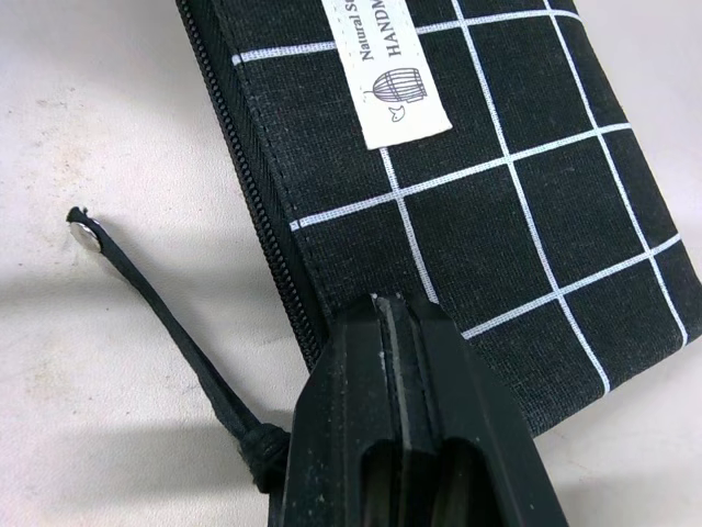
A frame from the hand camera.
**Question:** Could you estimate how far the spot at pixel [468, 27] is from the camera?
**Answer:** 12.3cm

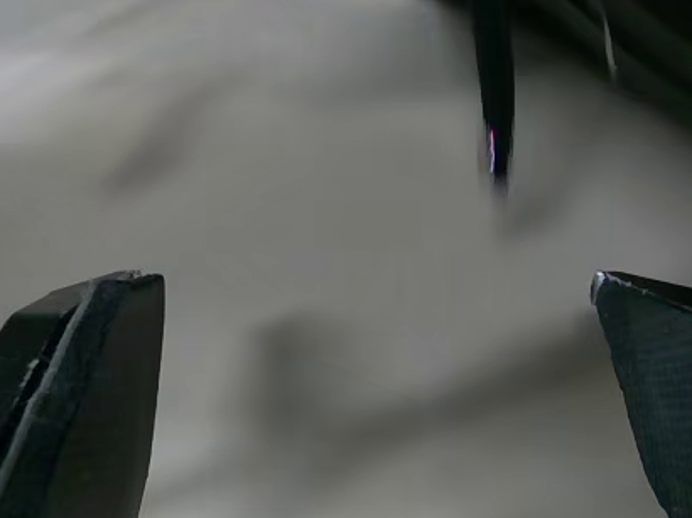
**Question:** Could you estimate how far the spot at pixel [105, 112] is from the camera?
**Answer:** 19.3cm

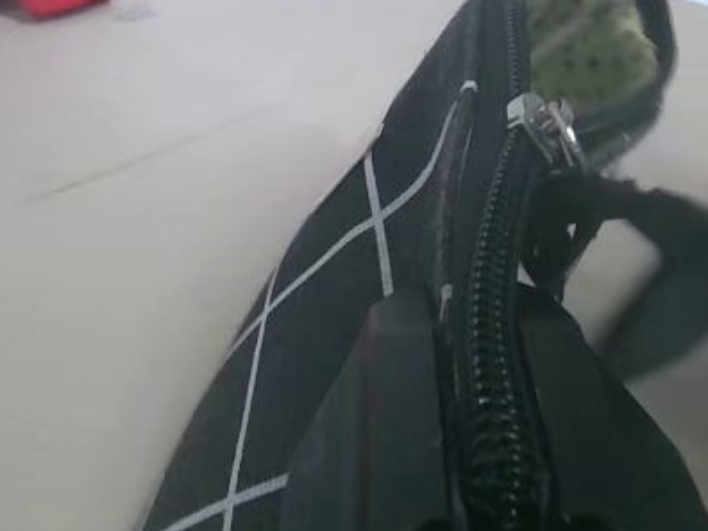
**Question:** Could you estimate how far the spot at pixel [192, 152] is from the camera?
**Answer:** 30.1cm

